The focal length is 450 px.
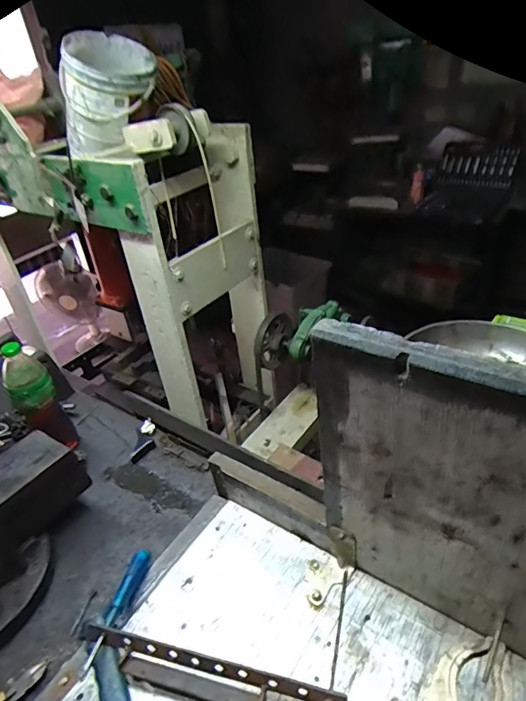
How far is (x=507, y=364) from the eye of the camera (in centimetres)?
36.2

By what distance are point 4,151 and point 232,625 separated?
3.477 ft

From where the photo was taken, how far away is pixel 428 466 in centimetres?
44.4

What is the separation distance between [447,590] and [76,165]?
3.035 ft

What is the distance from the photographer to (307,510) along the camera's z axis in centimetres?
66.4

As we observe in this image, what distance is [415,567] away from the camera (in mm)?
560

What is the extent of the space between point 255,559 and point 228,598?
0.068m

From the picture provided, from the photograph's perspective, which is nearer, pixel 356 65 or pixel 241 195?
pixel 241 195

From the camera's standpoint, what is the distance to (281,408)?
1.100 meters

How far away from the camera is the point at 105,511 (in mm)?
818

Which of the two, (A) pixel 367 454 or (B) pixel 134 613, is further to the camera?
(B) pixel 134 613

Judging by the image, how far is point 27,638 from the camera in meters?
0.642

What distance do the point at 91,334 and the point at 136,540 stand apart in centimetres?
215.7

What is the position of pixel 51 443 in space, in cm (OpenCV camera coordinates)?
(-34.8, 15.2, 74.5)

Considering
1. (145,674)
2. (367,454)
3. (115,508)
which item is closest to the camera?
(367,454)

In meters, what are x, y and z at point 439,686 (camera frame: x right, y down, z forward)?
(0.175, 0.332, 0.447)

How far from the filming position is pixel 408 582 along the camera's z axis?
585mm

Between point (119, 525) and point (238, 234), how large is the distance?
2.127 ft

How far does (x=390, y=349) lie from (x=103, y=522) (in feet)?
2.090

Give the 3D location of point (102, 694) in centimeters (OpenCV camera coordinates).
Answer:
(-19.3, 41.3, 54.4)

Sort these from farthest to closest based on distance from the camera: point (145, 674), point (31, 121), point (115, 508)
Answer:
point (31, 121) → point (115, 508) → point (145, 674)

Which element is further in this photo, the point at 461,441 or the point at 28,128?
the point at 28,128

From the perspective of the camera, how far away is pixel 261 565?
26.52 inches
